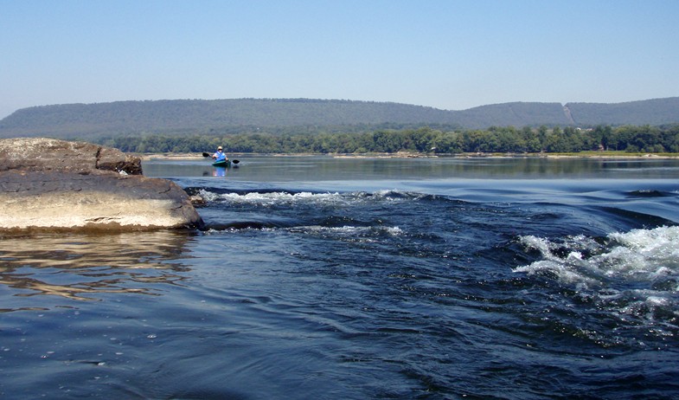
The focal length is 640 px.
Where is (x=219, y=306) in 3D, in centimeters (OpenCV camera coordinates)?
(-150, 134, 802)

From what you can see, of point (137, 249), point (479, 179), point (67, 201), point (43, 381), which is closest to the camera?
point (43, 381)

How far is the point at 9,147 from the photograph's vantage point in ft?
51.2

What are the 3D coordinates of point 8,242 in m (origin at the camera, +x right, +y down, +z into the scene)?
(-6.44, 0.83, 12.45)

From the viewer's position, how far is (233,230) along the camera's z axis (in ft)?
50.6

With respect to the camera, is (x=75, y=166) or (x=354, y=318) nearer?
(x=354, y=318)

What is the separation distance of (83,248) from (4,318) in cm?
499

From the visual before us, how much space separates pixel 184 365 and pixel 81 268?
4972 millimetres

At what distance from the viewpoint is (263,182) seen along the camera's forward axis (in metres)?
38.1

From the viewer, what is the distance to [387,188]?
3453 cm

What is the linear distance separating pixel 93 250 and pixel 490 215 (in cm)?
1217

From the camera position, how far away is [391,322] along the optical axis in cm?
759

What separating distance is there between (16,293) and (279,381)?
4.45m

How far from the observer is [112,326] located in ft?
22.7

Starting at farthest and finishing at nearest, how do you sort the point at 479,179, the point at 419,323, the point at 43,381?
the point at 479,179
the point at 419,323
the point at 43,381

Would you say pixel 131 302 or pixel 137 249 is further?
pixel 137 249

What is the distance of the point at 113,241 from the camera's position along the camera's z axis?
12.9m

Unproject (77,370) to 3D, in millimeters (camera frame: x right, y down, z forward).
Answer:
(-2313, 1500, 5652)

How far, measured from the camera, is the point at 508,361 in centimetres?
635

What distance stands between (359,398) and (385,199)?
19.6 meters

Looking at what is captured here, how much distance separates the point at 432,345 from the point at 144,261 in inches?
235

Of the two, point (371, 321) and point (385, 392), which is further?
point (371, 321)

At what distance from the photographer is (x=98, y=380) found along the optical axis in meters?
5.44
